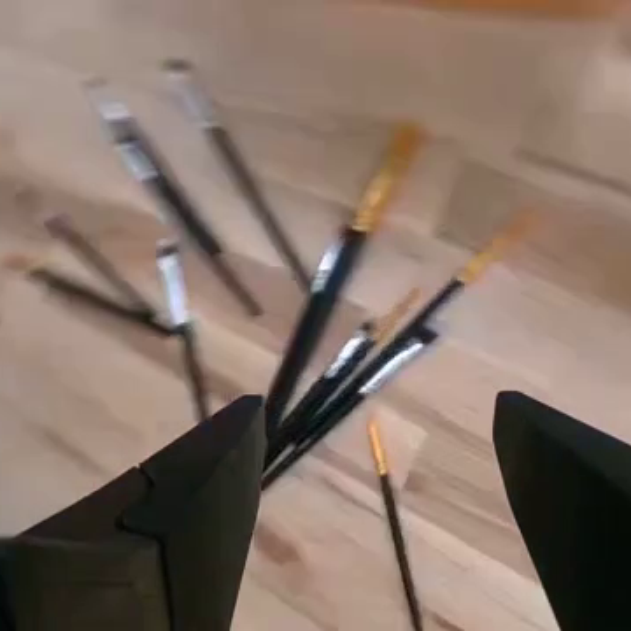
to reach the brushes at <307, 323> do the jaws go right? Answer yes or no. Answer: No.
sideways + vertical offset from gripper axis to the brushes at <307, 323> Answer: Left 2.6 centimeters, down 5.2 centimeters.
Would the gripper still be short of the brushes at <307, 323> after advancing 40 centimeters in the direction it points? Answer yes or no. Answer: No.
